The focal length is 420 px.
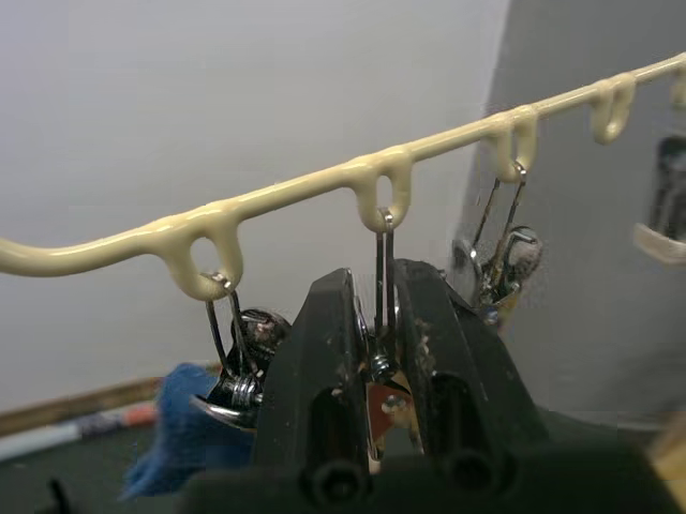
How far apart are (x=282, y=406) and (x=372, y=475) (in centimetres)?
2.0

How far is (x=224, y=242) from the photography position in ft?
0.313

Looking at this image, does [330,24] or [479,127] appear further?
[330,24]

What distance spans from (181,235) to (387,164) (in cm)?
5.1

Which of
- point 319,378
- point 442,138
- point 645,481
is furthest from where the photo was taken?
point 442,138

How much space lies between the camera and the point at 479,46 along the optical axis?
0.769 metres

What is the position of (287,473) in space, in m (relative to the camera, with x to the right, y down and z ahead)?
(-0.007, 0.028, 0.054)

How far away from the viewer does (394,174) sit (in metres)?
0.107

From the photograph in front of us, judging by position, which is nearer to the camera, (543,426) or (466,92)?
(543,426)

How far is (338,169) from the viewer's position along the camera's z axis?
10.2 centimetres

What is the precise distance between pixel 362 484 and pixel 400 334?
1.53 inches

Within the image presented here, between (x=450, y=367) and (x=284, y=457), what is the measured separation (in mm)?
28

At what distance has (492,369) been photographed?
0.067 metres

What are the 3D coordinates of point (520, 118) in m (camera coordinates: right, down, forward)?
(0.055, -0.042, 0.131)

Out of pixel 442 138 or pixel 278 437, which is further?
pixel 442 138

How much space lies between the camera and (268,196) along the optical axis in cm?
9.8

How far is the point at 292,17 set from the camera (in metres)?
0.638

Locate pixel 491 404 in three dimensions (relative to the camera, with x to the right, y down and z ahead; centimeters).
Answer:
(2.2, 2.2, 6.2)

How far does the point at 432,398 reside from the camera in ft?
0.215

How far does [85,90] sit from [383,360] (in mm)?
651

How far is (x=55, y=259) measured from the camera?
0.296 ft

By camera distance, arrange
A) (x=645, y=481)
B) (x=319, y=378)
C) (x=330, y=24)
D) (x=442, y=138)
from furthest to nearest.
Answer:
(x=330, y=24), (x=442, y=138), (x=319, y=378), (x=645, y=481)

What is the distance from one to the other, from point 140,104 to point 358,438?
66.6 centimetres
